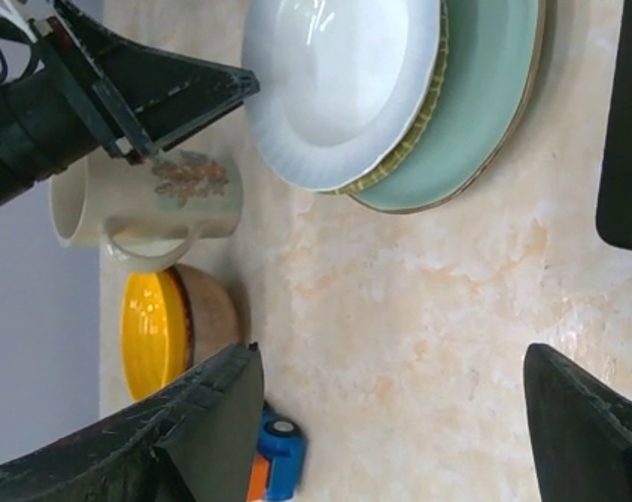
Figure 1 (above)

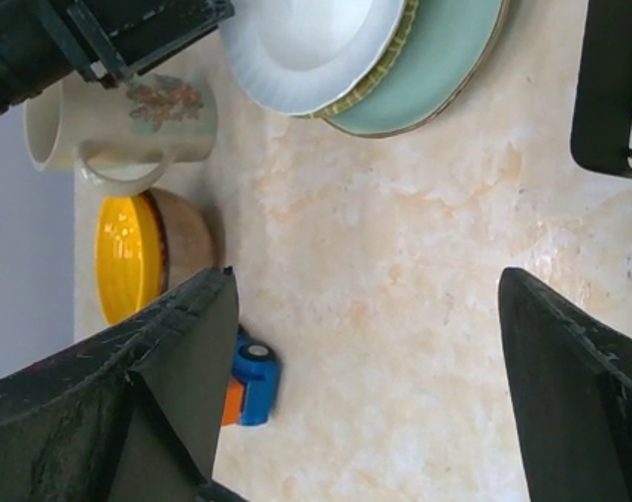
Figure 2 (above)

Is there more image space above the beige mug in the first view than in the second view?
yes

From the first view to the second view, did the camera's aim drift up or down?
down

